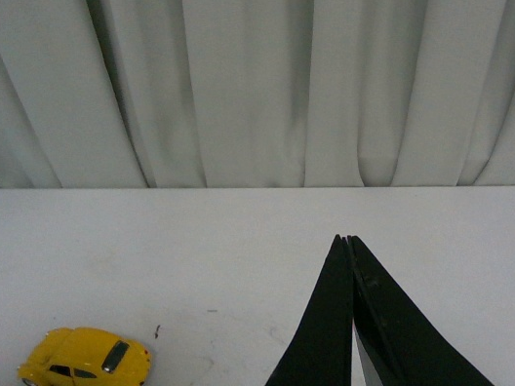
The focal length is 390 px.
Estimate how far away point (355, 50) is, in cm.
43.0
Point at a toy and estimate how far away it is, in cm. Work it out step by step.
Location: (81, 356)
Opposite edges: (28, 356), (150, 356)
Span in pixels = 150 - 28 = 122 px
Real span ≈ 9.5 cm
Depth = focal length * real span / span in pixels = 390 * 9.5 / 122 = 30.4 cm
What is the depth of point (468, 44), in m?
0.41
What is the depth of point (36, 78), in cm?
45.7
